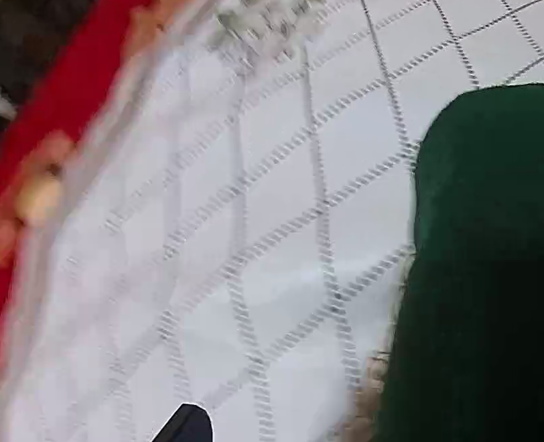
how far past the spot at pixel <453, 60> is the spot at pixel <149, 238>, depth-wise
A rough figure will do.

Roughly 0.05 metres.

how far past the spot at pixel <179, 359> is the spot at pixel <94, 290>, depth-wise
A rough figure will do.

Roughly 0.06 metres.

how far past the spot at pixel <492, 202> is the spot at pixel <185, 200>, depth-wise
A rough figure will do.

Roughly 0.16 metres.

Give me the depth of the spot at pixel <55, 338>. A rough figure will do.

Depth: 0.30 metres.

